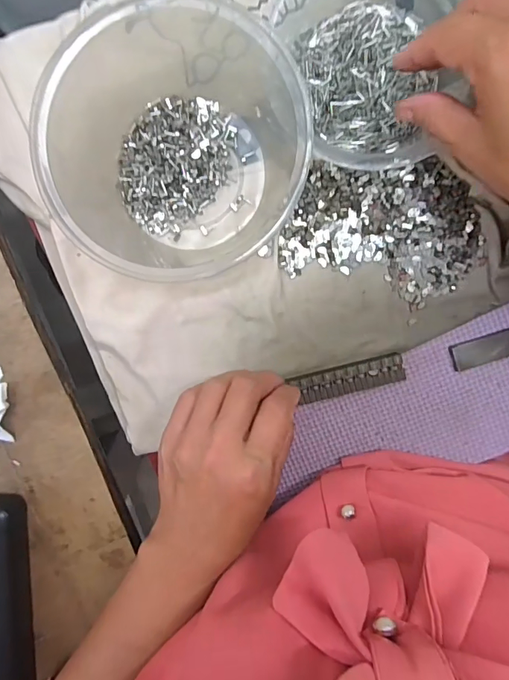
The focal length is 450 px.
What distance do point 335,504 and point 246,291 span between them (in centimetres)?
15.4

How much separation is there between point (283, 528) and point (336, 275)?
0.558ft

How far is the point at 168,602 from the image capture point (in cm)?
26.4

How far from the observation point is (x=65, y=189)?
0.948ft

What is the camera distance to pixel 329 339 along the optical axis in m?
0.311

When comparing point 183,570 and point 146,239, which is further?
point 146,239

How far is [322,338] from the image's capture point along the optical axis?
1.019 feet

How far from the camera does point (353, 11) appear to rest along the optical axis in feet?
0.891

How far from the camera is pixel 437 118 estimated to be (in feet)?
0.763

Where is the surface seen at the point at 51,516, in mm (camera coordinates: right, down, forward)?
(-141, 121, 303)

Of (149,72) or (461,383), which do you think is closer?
(149,72)

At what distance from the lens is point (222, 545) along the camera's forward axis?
263 mm

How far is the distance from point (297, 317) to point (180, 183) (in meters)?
0.120

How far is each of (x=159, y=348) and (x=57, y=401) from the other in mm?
76

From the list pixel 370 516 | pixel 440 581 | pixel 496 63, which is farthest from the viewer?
pixel 370 516

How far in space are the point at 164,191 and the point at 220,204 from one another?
3.9 cm

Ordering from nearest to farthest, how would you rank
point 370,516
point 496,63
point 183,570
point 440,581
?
point 496,63, point 440,581, point 183,570, point 370,516

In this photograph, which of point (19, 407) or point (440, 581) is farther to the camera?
point (19, 407)

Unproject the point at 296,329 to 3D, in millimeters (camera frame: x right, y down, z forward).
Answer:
(29, -8, 309)

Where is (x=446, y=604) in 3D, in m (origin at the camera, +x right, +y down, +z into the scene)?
(0.089, 0.123, 0.219)

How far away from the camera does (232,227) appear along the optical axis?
30.3cm

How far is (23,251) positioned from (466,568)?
35.0 centimetres

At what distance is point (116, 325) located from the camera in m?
0.301
